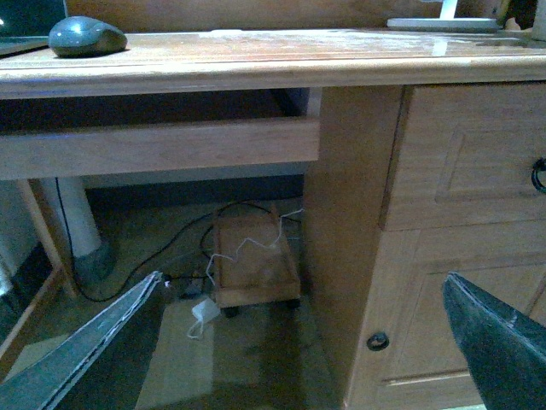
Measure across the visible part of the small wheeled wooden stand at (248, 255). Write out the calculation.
Physical span ≈ 25.2 cm
Edges: (213, 260), (290, 250)
Span in pixels = √((290 − 213)² + (260 − 250)²) = 78 px
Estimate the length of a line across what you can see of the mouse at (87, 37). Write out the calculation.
Physical span ≈ 8.5 cm
Edges: (48, 37), (125, 37)
Span in pixels = 125 − 48 = 77 px
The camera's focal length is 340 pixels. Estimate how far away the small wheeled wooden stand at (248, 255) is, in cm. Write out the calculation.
Distance from the camera = focal length × physical span ÷ span in pixels = 340 × 25.2 ÷ 78 = 109.8 cm
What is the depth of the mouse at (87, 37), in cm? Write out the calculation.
Distance from the camera = focal length × physical span ÷ span in pixels = 340 × 8.5 ÷ 77 = 37.5 cm
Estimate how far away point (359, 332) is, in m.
0.597
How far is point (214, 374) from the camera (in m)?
0.870
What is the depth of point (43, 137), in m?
0.322
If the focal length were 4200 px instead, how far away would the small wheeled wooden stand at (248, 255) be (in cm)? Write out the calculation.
Distance from the camera = focal length × physical span ÷ span in pixels = 4200 × 25.2 ÷ 78 = 1356.9 cm
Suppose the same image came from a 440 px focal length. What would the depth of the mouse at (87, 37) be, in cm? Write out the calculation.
Distance from the camera = focal length × physical span ÷ span in pixels = 440 × 8.5 ÷ 77 = 48.6 cm
